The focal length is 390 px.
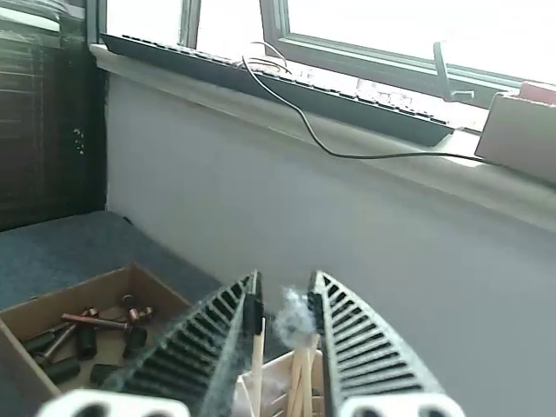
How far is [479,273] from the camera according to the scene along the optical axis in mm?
365

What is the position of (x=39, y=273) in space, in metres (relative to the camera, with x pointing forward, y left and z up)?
(0.505, 0.319, -0.083)

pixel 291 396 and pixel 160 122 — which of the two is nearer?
pixel 291 396

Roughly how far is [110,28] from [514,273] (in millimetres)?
614

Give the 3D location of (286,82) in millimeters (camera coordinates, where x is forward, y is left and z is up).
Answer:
(392, 2, 127)

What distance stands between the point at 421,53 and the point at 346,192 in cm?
43.5

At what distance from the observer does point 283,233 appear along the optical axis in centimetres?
48.6

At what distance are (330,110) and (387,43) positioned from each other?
455 mm

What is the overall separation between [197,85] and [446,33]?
470 mm

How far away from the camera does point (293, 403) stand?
0.241m

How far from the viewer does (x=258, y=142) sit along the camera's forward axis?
47.5 centimetres

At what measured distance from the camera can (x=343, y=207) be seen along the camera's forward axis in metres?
0.430

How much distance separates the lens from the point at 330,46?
0.799 meters

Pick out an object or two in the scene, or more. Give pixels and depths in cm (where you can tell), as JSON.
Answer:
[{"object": "window ledge", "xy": [486, 186]}, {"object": "dark cable", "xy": [347, 155]}, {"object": "pale wall", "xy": [365, 261], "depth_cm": 43.0}]

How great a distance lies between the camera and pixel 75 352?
0.395 metres

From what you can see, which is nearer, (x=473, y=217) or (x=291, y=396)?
(x=291, y=396)

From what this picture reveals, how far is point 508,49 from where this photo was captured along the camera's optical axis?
0.640m

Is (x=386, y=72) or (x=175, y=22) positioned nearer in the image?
(x=175, y=22)
